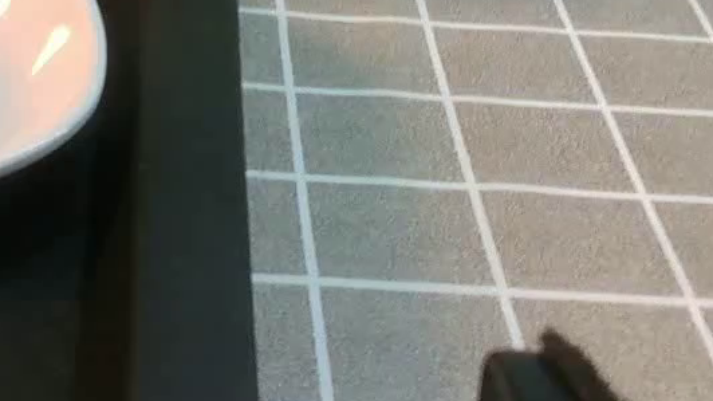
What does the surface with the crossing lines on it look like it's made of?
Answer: It looks like a soft woven fabric, though the picture is a little blurry.
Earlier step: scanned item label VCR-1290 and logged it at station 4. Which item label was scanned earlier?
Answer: VCR-1290
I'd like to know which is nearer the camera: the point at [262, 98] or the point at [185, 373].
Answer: point at [185, 373]
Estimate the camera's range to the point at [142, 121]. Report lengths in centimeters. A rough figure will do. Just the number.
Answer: 30
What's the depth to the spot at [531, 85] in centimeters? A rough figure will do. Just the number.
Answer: 39
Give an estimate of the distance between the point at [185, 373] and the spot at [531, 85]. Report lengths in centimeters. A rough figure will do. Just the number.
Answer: 19
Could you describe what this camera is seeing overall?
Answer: A grey surface with a white grid pattern fills most of the view, with a dark strip running down its left side. Part of a shiny, rounded white object shows in the upper left corner. A blurry dark shape, probably the gripper's tip, pokes in at the bottom.
